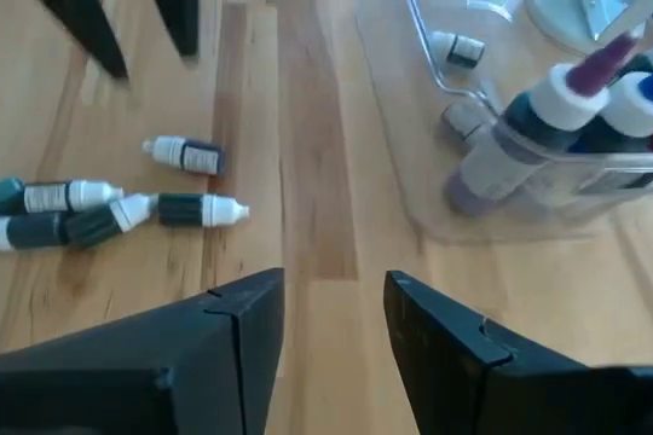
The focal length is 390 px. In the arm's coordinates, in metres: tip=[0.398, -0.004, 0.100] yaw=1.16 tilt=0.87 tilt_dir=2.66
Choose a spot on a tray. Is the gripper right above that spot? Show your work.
Tray: pixel (478, 193)
Spot straight below the gripper: (305, 357)
Offset right in the picture ≈ 0.105 m
Offset up in the picture ≈ 0.095 m
Picture right, in the arm's axes = (cos(yaw), sin(yaw)) = (cos(1.16), sin(1.16)) = (0.399, 0.917)
Picture up, in the arm's axes = (-sin(yaw), cos(yaw)) = (-0.917, 0.399)
Move = offset right * picture right + offset up * picture up = 0.105 * (0.399, 0.917) + 0.095 * (-0.917, 0.399) = (-0.045, 0.134) m
New position = tip + move = (0.398, -0.004) + (-0.045, 0.134) = (0.353, 0.130) m
Distance to move = sqrt((-0.045)^2 + 0.134^2) = 0.141 m
Lined up (within 0.02 m)? 0.141 >= 0.02, so no
